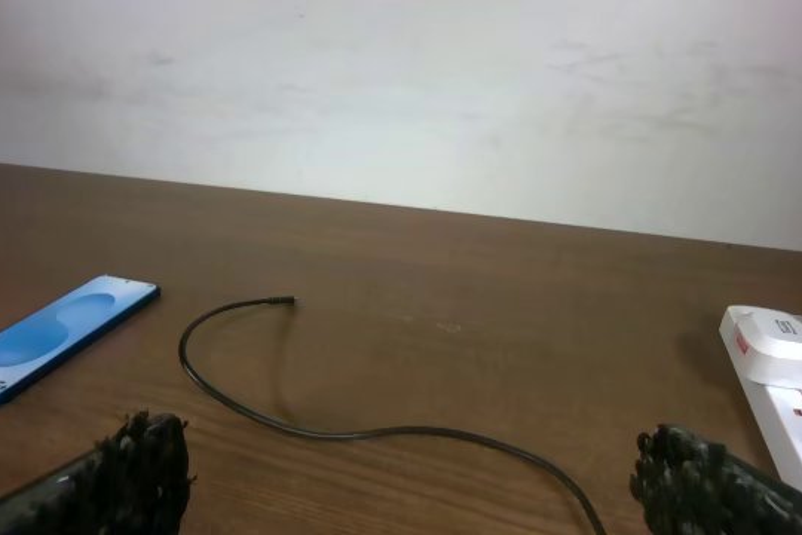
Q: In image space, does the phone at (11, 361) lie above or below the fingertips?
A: above
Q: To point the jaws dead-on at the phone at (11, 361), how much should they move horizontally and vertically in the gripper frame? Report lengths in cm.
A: 31 centimetres to the left, then 14 centimetres down
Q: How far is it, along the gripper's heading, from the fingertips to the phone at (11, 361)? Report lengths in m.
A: ~0.22 metres
